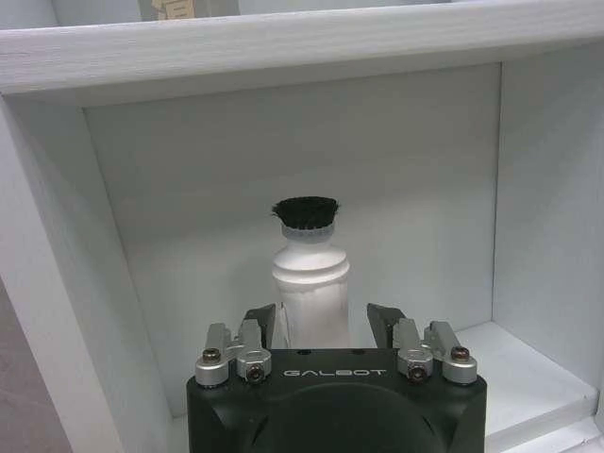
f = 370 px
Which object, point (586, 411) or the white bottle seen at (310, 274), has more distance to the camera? Point (586, 411)
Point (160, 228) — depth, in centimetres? 21.9 cm
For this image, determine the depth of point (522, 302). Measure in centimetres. 27.7 cm
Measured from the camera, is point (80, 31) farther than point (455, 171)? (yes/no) No
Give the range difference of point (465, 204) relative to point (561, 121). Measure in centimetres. 5.9 cm
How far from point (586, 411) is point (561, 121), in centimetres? 17.9 cm
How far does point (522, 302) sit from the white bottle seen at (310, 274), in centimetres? 19.6 cm
